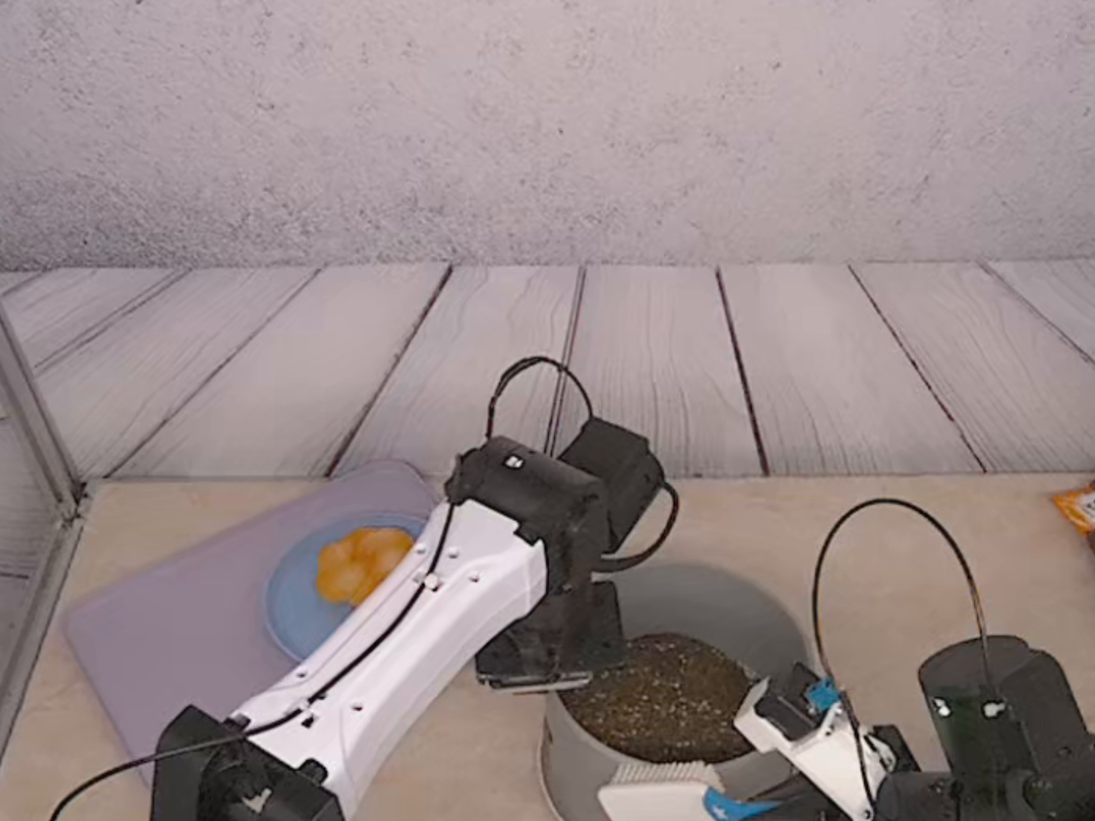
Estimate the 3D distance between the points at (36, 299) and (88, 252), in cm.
7.9
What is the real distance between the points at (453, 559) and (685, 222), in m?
0.556
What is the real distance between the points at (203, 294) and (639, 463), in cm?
55.1
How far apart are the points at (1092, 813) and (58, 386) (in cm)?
100.6
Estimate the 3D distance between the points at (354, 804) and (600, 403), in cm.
70.2
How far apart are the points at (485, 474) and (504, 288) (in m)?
0.493
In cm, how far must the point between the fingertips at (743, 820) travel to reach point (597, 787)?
11.4
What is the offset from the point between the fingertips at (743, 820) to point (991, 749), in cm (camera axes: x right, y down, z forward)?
9.1, -7.2, -18.0
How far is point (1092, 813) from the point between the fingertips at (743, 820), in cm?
22.2
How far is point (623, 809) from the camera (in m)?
0.816
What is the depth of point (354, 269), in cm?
107.9
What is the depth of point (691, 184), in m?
1.019
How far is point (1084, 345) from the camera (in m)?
1.149
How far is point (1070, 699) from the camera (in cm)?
57.7
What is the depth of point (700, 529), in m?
1.211
